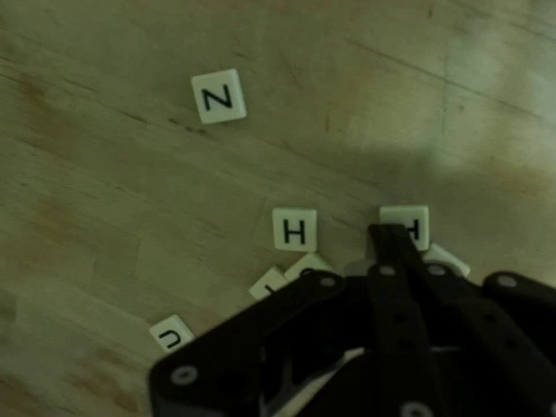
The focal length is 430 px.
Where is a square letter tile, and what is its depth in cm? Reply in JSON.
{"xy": [218, 91], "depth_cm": 16.6}
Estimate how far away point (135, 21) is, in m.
0.168
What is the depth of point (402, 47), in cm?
15.0
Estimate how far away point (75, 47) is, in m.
0.178
